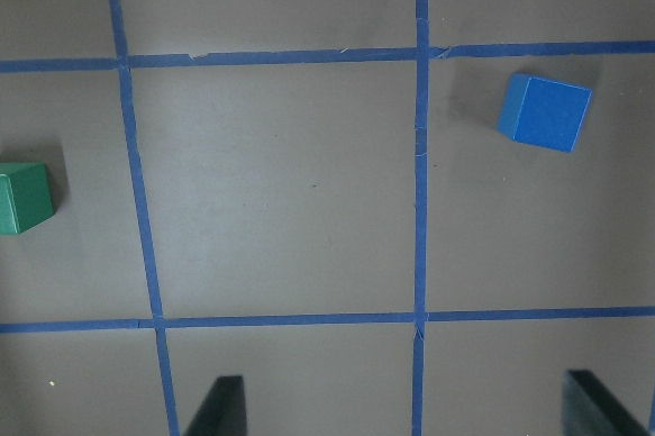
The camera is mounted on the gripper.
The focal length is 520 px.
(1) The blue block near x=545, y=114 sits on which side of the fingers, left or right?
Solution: Pretty sure it's right.
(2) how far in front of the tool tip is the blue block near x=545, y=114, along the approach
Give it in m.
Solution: That'd be 0.242 meters.
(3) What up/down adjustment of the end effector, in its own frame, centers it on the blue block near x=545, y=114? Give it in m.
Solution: Shift 0.093 meters up.
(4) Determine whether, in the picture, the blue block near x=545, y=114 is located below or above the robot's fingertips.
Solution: The blue block near x=545, y=114 appears above the robot's fingertips in the picture.
